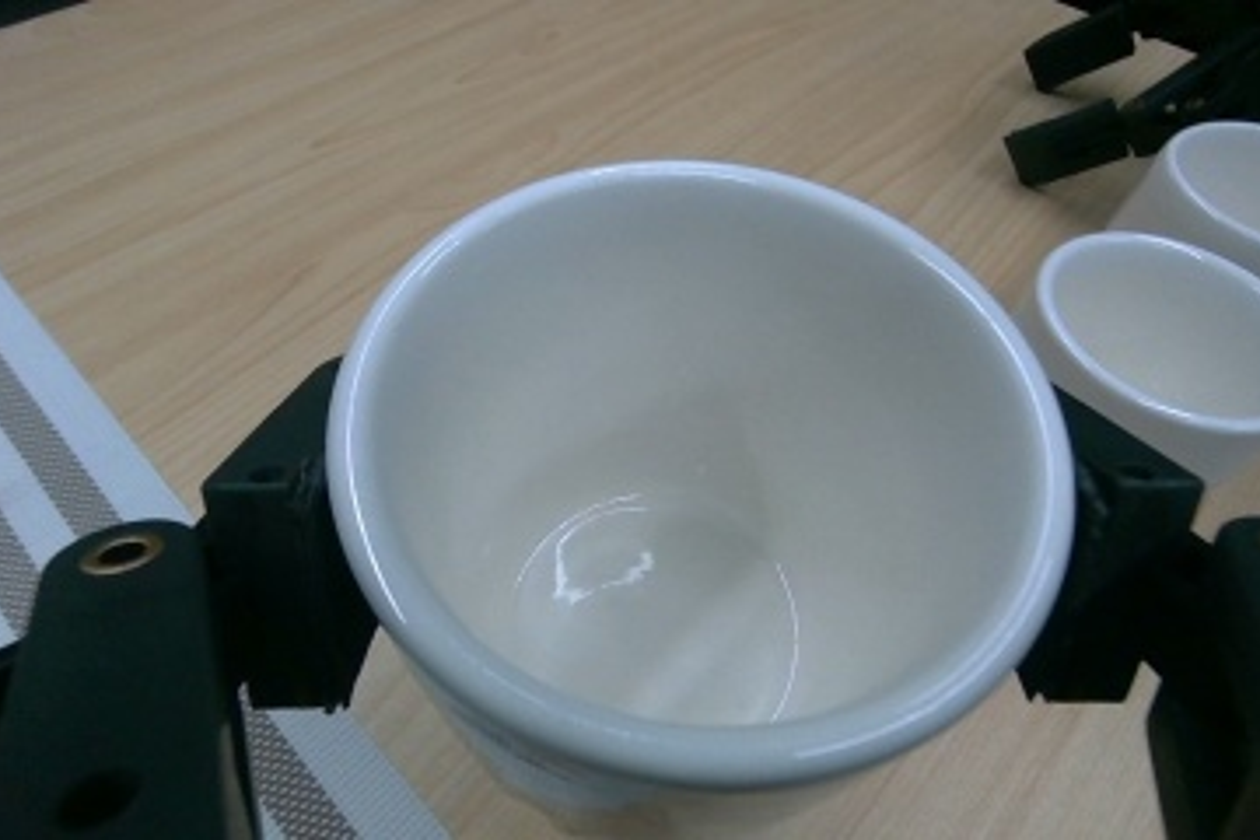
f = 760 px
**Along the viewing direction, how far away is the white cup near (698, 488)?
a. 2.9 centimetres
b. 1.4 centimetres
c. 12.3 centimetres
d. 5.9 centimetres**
c

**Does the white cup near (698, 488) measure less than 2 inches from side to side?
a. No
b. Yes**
a

